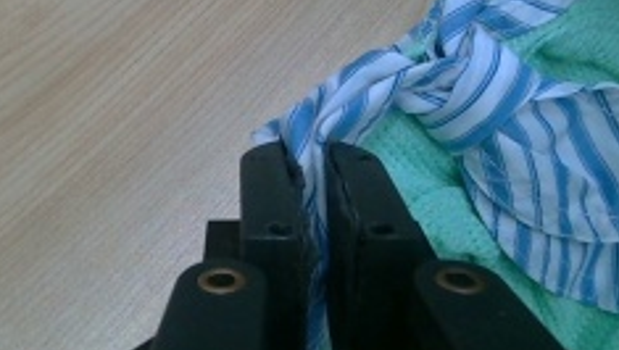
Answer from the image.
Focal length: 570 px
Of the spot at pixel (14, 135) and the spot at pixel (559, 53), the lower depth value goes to the spot at pixel (559, 53).
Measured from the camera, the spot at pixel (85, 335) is 16 cm away.
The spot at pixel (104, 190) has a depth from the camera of 17 cm.
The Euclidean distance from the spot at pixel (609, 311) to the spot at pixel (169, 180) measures 13 cm.
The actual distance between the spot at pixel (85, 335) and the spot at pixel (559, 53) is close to 14 cm.
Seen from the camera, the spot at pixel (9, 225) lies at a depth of 17 cm.
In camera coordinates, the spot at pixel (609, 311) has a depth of 16 cm.
